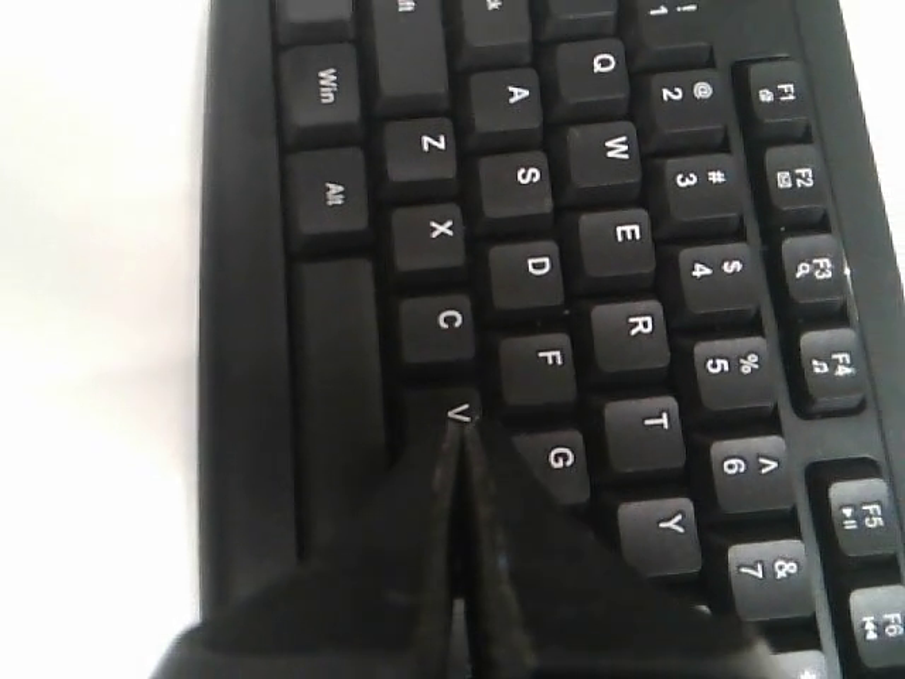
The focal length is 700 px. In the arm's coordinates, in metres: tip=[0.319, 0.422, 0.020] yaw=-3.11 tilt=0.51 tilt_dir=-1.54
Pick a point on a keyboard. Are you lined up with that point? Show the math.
Keyboard: at (583, 222)
Going straight down, the gripper lands at: (458, 499)
Offset right in the picture: about 0.025 m
Offset up in the picture: about 0.055 m
Picture right, in the arm's axes = (cos(yaw), sin(yaw)) = (cos(-3.11), sin(-3.11)) = (-1.000, -0.032)
Picture up, in the arm's axes = (-sin(yaw), cos(yaw)) = (0.032, -1.000)
Move = offset right * picture right + offset up * picture up = 0.025 * (-1.000, -0.032) + 0.055 * (0.032, -1.000) = (-0.023, -0.056) m
Target = tip + move = (0.319, 0.422) + (-0.023, -0.056) = (0.296, 0.366) m
Distance to move = sqrt((-0.023)^2 + (-0.056)^2) = 0.061 m
Lined up (within 0.02 m)? 0.061 >= 0.02, so no
